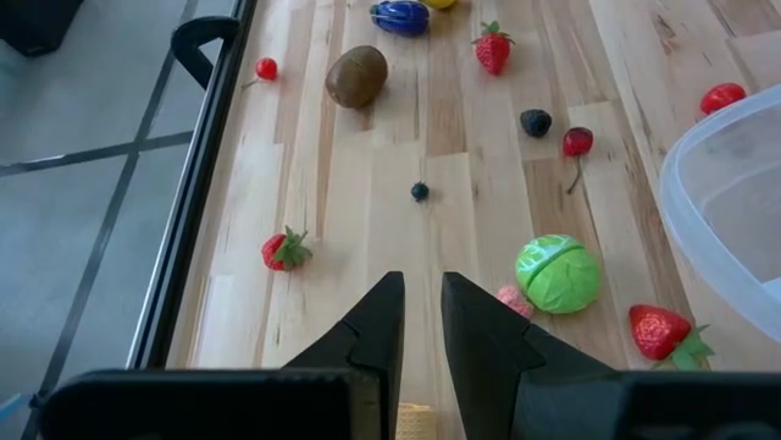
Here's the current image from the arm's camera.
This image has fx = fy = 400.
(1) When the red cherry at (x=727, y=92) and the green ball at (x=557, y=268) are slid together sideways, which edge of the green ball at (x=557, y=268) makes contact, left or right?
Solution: Right.
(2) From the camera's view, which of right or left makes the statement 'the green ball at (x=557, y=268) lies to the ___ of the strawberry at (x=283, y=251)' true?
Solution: Right.
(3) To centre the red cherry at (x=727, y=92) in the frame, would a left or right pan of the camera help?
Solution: Right.
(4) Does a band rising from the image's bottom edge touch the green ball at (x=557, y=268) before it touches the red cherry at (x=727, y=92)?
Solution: Yes.
